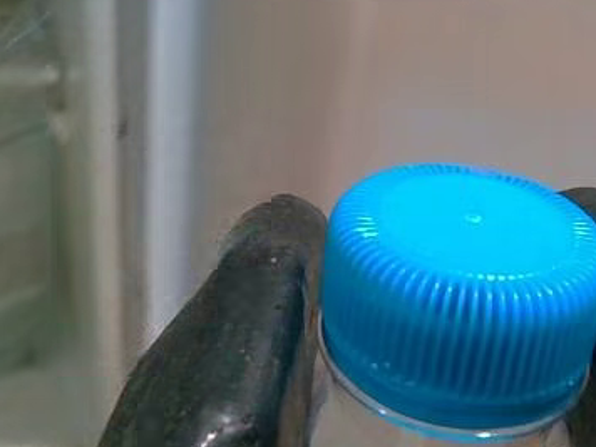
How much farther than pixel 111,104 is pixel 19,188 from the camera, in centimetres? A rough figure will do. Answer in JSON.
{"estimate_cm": 10}
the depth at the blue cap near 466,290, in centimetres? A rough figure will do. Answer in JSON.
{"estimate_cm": 6}
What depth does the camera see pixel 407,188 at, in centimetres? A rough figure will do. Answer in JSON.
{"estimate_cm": 8}
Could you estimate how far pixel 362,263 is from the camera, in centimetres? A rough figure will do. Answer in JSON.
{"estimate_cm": 7}
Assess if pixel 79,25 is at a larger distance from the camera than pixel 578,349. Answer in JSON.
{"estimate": true}
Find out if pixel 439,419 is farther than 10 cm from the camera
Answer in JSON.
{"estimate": false}
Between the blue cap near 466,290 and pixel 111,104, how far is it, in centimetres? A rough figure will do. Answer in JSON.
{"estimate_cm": 25}
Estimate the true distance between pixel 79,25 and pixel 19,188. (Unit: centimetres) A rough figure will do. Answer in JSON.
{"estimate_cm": 13}
